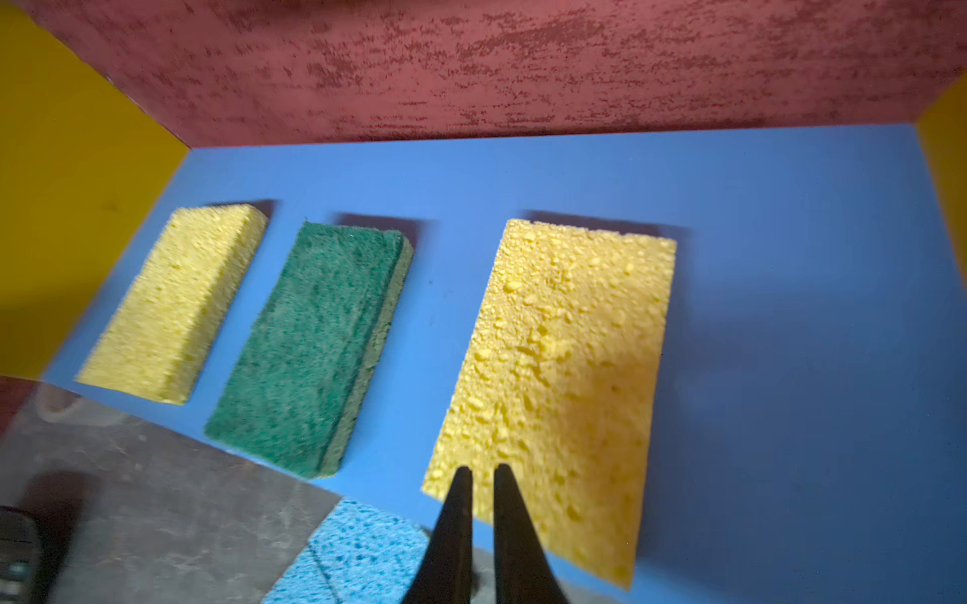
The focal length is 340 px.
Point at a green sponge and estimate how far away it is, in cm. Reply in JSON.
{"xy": [290, 401], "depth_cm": 15.8}
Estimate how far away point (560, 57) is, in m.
0.294
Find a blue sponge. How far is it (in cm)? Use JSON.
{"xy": [360, 558], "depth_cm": 26.2}
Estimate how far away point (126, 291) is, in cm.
25.3
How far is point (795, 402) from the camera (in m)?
0.123
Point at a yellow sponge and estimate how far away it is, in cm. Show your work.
Location: (552, 401)
Edge pixels: (457, 384), (651, 414)
Span in pixels = √((651 − 457)² + (414 − 384)²) = 196 px
Physical span ≈ 7.4 cm
Depth = focal length × physical span / span in pixels = 340 × 7.4 / 196 = 12.8 cm
